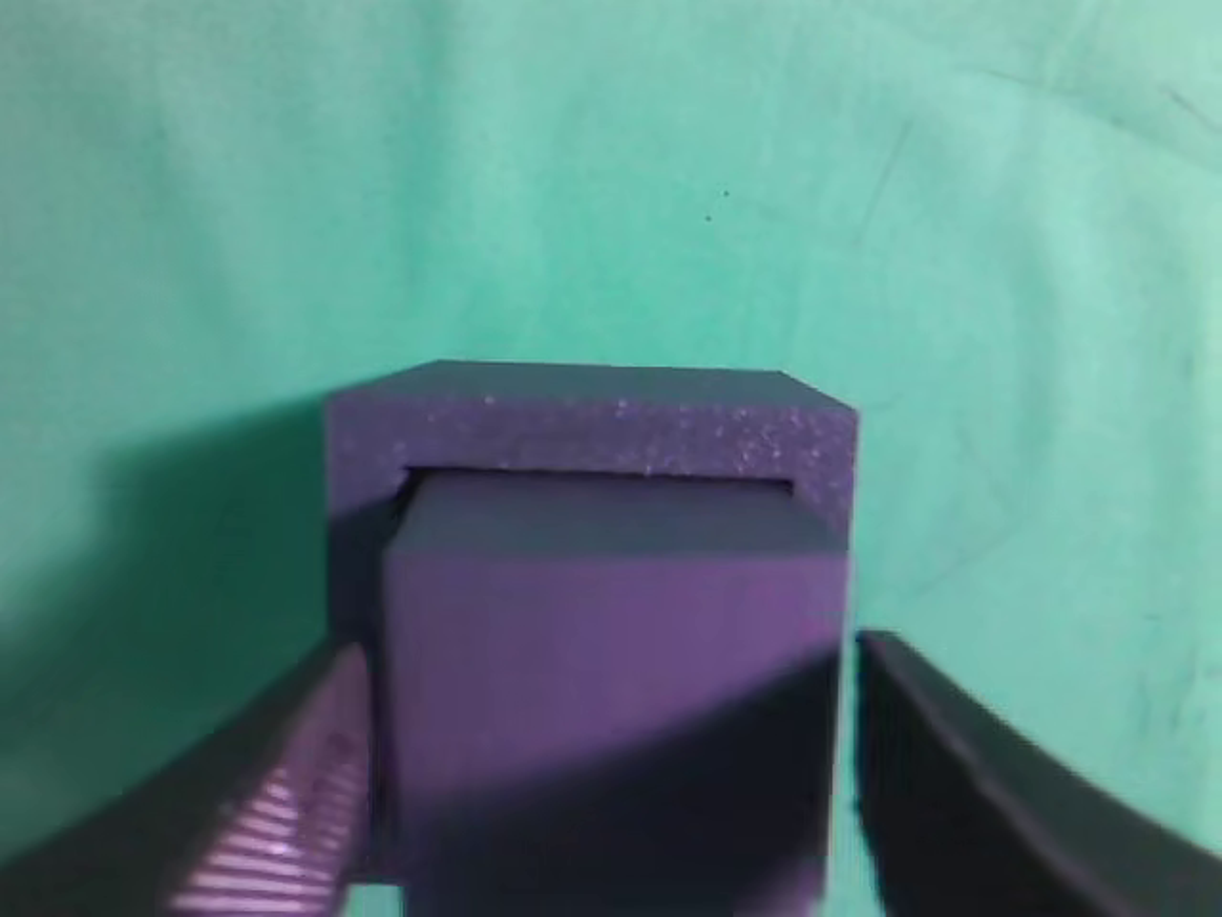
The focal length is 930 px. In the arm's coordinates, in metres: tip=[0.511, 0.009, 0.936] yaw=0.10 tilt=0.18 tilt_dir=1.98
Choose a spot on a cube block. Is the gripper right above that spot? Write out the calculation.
Cube block: pixel (611, 633)
Spot straight below the gripper: (606, 620)
Error right in the picture: about 0.002 m
Error up in the picture: about 0.007 m
Picture right, in the arm's axes = (cos(yaw), sin(yaw)) = (cos(0.10), sin(0.10)) = (0.995, 0.100)
Picture up, in the arm's axes = (-sin(yaw), cos(yaw)) = (-0.100, 0.995)
Move = error right * picture right + error up * picture up = 0.002 * (0.995, 0.100) + 0.007 * (-0.100, 0.995) = (0.001, 0.007) m
Goal = tip + move = (0.511, 0.009) + (0.001, 0.007) = (0.512, 0.016) m
Distance to move = sqrt(0.001^2 + 0.007^2) = 0.007 m
Lined up (within 0.02 m)? 0.007 < 0.02, so yes
